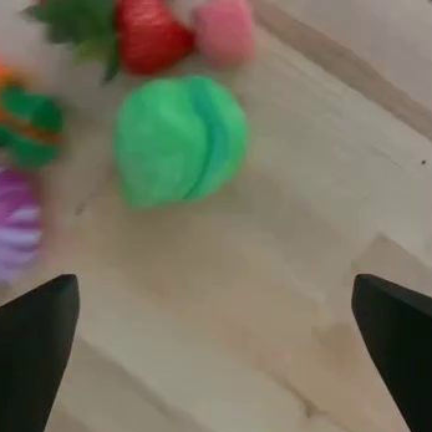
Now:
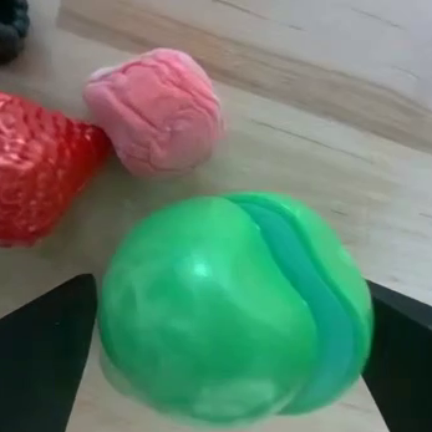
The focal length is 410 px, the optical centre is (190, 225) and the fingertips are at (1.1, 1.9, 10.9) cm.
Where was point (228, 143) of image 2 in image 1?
[258, 64]
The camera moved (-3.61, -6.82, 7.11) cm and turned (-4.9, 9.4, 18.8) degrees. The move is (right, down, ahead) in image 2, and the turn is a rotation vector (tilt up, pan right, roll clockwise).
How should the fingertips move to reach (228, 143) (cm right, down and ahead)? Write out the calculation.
Same point in image 1: (258, 64)
Lens distortion: small
Without the rotation = (258, 64) rotated by (4.9, -9.4, -18.8) degrees = (129, 20)
Shift in y = 20 - 143 = -123 px
Pixels from centre = 20 - 225 = -205 px
Depth = (focal length * move down - pixels from centre * move ahead) / shift = (410 * (-6.82) - (-205) * 7.11) / (-123) = (-2796.2 - (-1457.55)) / (-123) = -1338.65 / (-123) = 10.9 cm
Right of the camera = (x - centre x) * depth / focal length = (228 - 190) * 10.9 / 410 = 1.0 cm
Down from the camera = (y - centre y) * depth / focal length = (143 - 225) * 10.9 / 410 = -2.2 cm
From the fingertips = (right, down, depth) - fingertips = (1.0, -2.2, 10.9) - (1.1, 1.9, 10.9) = (-0.1, -4.1, 0.0) cm
Between the fingers? no
